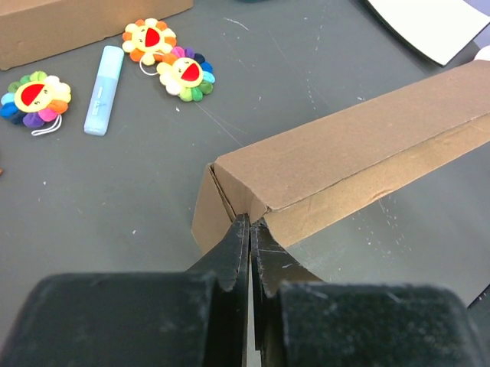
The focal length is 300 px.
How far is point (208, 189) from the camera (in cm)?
17.8
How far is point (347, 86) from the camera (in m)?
0.457
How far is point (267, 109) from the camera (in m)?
0.409
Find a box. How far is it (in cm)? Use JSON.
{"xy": [305, 177], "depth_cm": 14.8}
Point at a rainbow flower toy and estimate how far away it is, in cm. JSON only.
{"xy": [34, 102], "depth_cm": 31.9}
